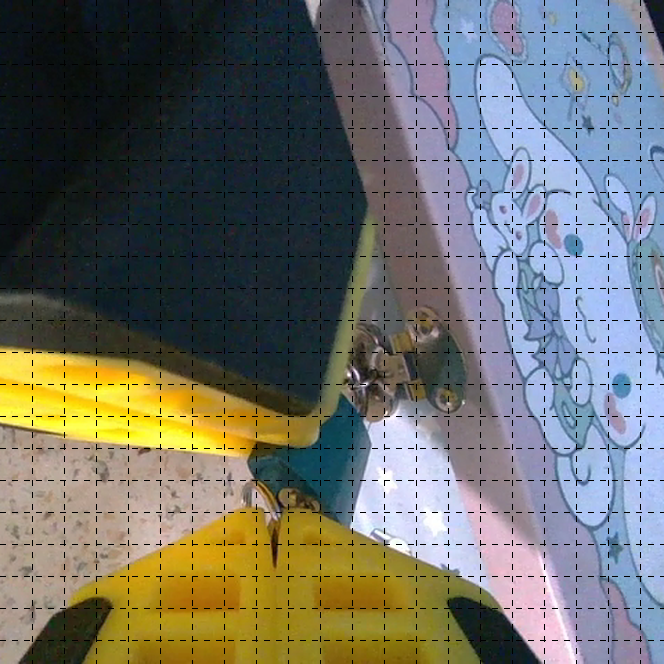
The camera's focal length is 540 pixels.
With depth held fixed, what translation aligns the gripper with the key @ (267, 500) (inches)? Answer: left 0.1 inches; up 0.2 inches
